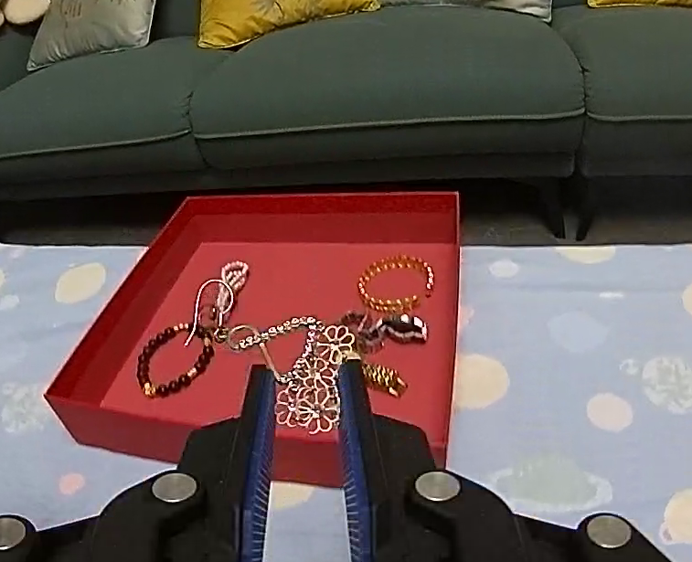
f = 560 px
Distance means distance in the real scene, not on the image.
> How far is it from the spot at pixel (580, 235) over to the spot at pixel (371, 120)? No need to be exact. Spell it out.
Nineteen inches
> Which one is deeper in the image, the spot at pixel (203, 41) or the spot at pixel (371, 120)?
The spot at pixel (203, 41)
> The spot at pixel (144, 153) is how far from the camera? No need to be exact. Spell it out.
Forty inches
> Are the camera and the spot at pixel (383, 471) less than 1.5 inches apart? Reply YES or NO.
NO
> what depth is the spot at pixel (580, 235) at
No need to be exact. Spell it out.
Forty-two inches
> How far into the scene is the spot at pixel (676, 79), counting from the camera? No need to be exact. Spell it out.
Thirty-one inches
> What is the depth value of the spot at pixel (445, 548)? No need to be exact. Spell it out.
Three inches
